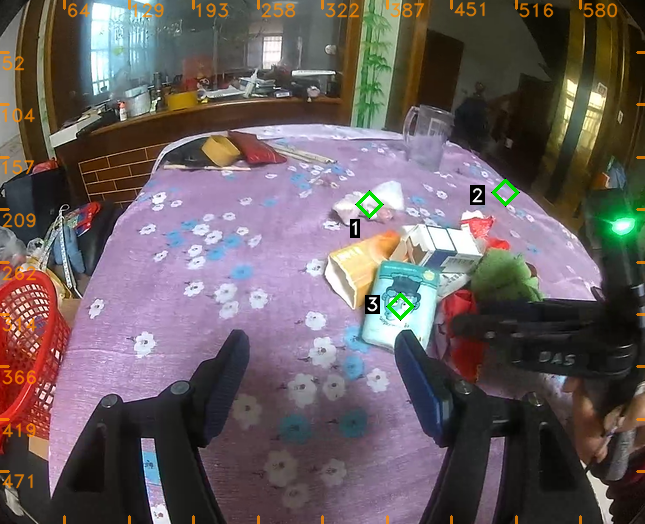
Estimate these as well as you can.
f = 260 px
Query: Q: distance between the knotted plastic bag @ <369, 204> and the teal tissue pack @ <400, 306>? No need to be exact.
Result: 18 centimetres
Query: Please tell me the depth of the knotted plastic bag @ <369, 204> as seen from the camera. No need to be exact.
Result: 35 centimetres
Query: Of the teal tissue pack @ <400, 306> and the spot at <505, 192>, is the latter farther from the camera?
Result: Yep
